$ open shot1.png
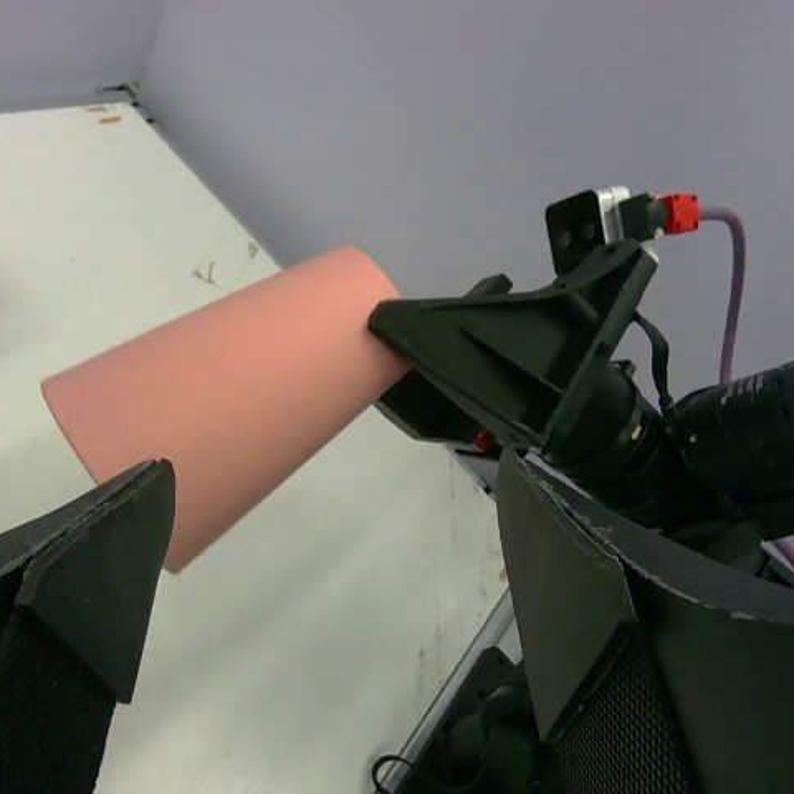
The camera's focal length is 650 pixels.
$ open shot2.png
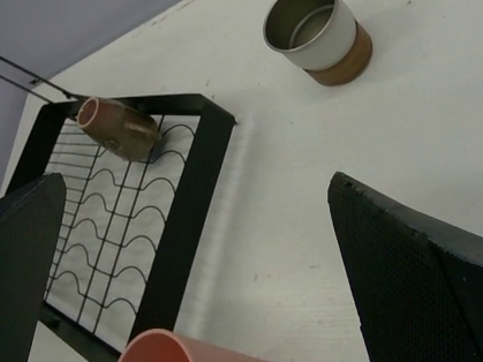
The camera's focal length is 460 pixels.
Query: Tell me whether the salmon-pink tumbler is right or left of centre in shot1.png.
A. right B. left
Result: B
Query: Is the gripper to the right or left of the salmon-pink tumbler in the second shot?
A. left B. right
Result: B
